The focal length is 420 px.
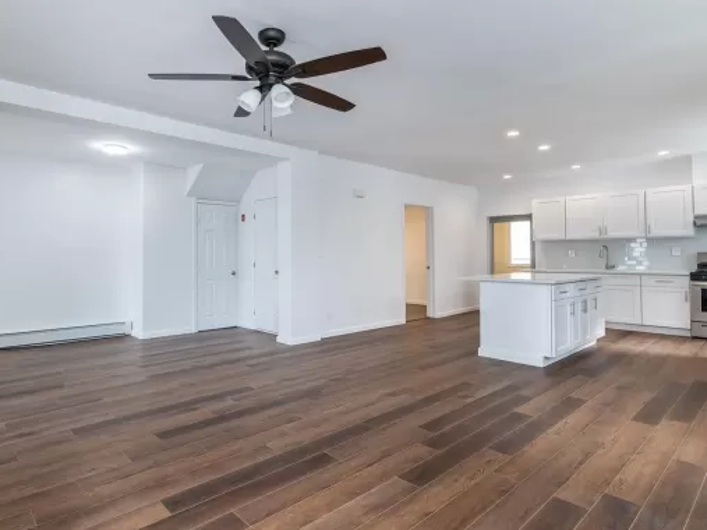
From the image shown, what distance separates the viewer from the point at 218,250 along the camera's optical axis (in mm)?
6723

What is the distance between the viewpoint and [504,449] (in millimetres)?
2644

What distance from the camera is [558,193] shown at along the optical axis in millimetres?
8155

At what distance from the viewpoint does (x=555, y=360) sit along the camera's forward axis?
4.76 meters

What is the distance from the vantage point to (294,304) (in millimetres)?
5638

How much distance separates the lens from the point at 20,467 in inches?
90.4

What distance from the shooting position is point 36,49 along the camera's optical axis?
2.83 m

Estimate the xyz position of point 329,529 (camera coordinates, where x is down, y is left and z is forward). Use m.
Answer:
(1.14, 0.11, 1.85)

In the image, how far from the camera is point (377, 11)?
2.50 metres

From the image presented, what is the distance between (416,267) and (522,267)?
2.27m

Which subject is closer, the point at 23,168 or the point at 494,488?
the point at 494,488

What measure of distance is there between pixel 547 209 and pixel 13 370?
8.00 metres

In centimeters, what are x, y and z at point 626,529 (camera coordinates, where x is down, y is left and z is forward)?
(114, -117, 192)

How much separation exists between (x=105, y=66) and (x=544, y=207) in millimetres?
6964

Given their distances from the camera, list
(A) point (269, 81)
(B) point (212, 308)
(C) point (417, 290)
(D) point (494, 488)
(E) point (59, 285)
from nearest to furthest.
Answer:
(D) point (494, 488), (A) point (269, 81), (E) point (59, 285), (B) point (212, 308), (C) point (417, 290)

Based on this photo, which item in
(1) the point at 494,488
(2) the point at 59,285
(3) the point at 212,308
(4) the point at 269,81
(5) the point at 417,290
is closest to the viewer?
(1) the point at 494,488

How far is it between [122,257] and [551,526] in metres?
6.21

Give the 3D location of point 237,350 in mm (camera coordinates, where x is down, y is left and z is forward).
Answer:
(1073, 1471, 5240)

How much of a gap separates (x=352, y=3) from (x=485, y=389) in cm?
316

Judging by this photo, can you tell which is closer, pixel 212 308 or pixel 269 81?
pixel 269 81

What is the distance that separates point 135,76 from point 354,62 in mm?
1990

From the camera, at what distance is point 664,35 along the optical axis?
9.62ft
